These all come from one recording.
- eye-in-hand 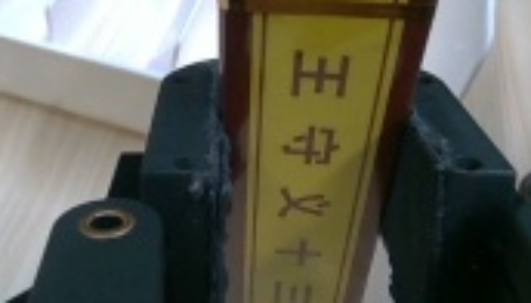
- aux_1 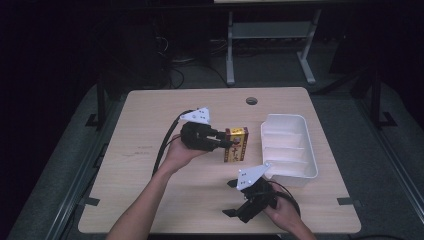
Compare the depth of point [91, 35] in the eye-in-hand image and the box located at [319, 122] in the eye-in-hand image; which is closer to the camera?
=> The box located at [319, 122] in the eye-in-hand image
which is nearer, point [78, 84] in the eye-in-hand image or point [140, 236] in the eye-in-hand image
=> Point [140, 236] in the eye-in-hand image
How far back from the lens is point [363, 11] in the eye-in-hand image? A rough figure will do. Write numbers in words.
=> Seven centimetres
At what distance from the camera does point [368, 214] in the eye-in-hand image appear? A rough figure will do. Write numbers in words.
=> Nine centimetres
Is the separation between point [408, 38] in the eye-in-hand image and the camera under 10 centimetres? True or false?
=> True
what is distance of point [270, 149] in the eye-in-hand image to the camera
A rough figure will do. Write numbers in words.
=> Nine centimetres
